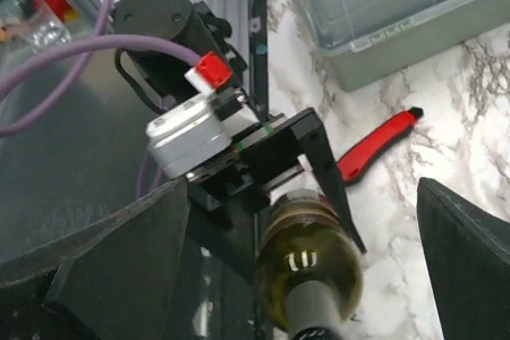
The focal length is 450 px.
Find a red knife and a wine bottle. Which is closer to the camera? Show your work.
Red knife: pixel (358, 158), depth ≈ 57.6 cm
Wine bottle: pixel (308, 277), depth ≈ 26.4 cm
Compare the depths: 26.4 < 57.6
Closer: wine bottle
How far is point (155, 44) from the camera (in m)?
0.280
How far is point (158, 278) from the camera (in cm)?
12.0
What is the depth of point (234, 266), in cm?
32.9
